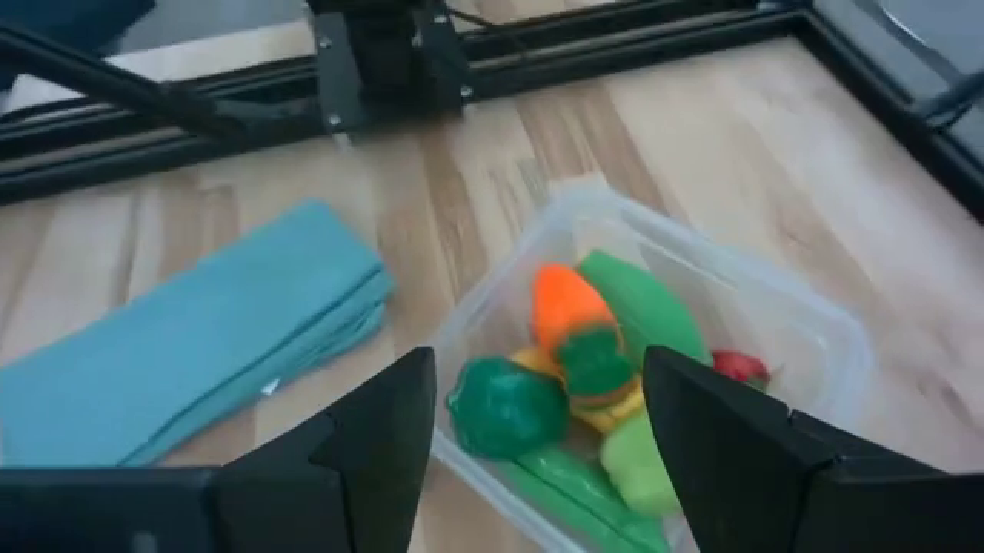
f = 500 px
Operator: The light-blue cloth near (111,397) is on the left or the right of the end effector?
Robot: left
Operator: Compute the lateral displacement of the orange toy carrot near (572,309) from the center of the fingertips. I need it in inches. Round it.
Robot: 1 in to the right
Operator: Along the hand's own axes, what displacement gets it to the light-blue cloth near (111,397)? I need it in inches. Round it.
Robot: 9 in to the left, then 4 in down, then 6 in forward
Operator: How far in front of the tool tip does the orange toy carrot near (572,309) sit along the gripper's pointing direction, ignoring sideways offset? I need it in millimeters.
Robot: 126 mm
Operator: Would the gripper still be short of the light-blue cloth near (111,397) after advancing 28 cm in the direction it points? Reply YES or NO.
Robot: NO
